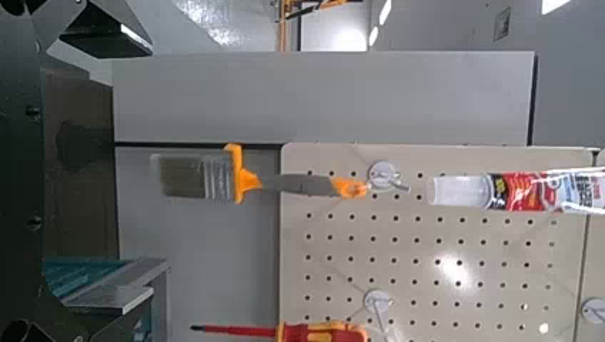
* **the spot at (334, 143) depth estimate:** 40.7 cm
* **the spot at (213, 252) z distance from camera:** 46.6 cm
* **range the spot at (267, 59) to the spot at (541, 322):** 51.5 cm
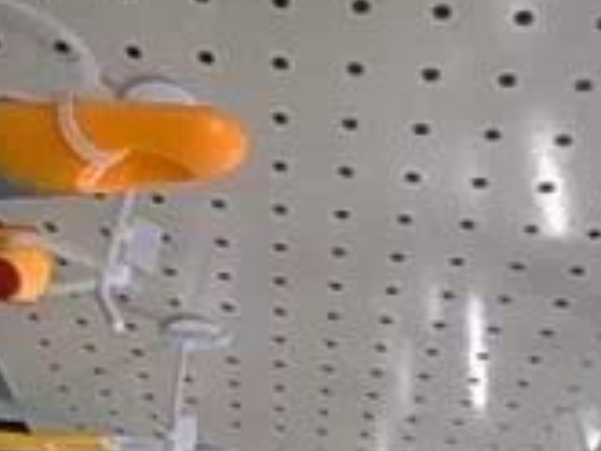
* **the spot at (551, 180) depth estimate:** 33.7 cm
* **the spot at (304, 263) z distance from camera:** 39.9 cm
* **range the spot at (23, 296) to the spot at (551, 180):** 21.6 cm
